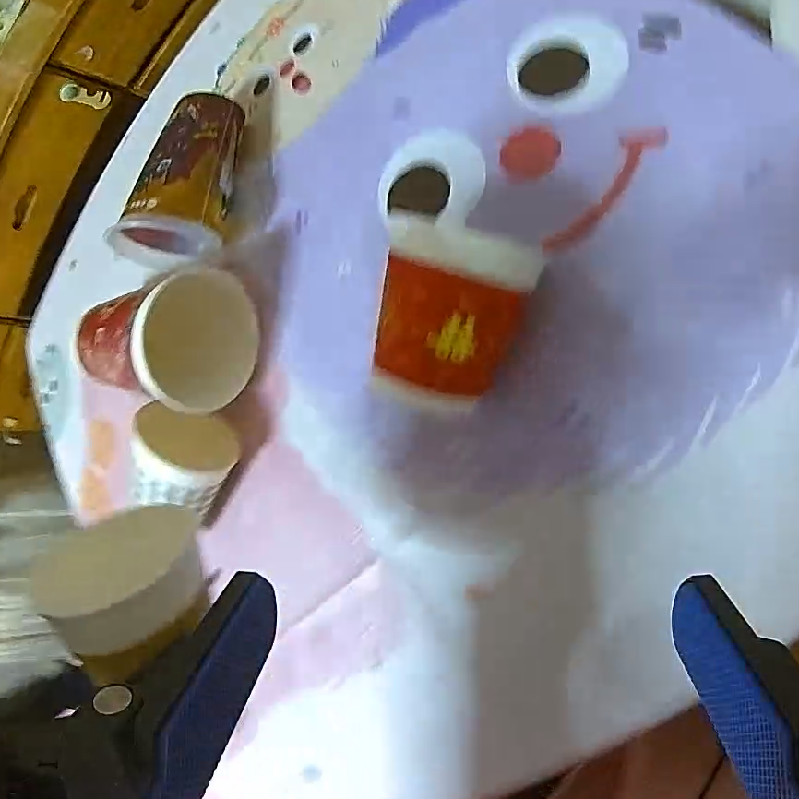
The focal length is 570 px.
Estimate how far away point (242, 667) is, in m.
0.095
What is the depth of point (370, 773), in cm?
32.4
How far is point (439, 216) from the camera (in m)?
0.286
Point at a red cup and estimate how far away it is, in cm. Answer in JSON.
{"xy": [458, 286], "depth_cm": 21.3}
